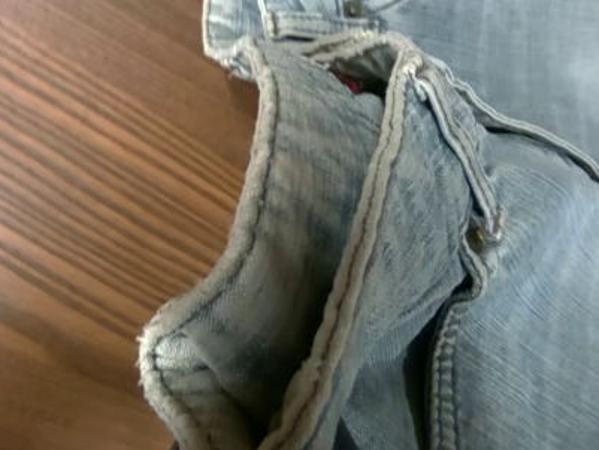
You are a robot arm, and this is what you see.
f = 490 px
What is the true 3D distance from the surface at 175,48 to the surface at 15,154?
Roughly 94 millimetres
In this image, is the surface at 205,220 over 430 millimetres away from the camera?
No
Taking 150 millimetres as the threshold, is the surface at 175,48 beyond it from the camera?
Yes
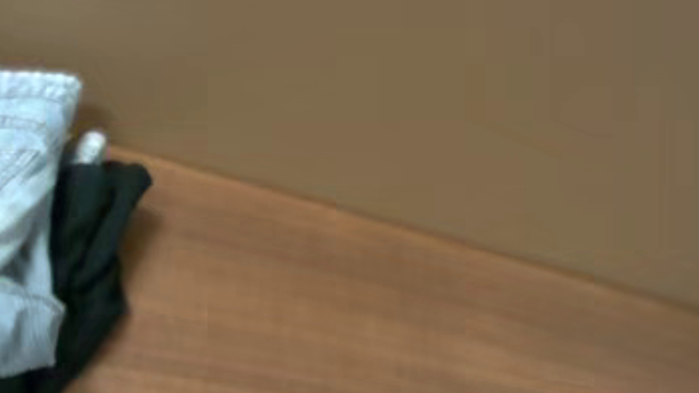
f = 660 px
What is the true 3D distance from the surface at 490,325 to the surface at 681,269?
Roughly 253 millimetres
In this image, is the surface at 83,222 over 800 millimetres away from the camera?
No
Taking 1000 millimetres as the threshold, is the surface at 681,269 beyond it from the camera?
No
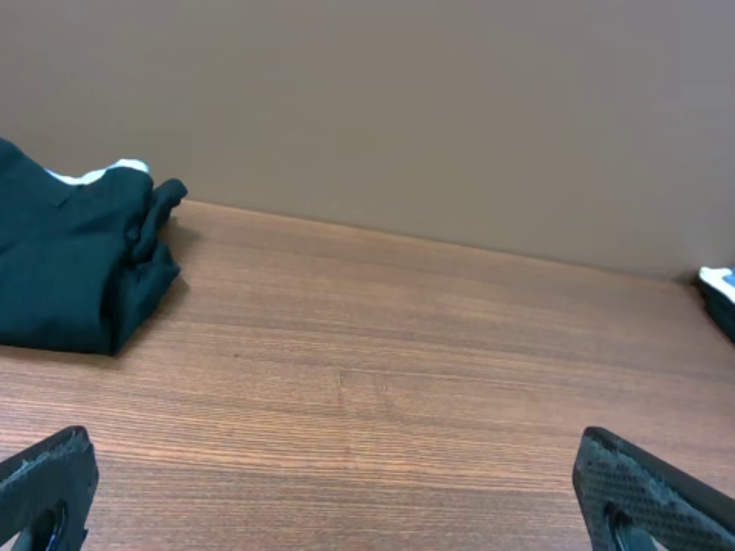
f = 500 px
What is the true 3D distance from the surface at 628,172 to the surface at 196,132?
Roughly 537 millimetres
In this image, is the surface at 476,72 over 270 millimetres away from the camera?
Yes
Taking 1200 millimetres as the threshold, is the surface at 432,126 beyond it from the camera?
No
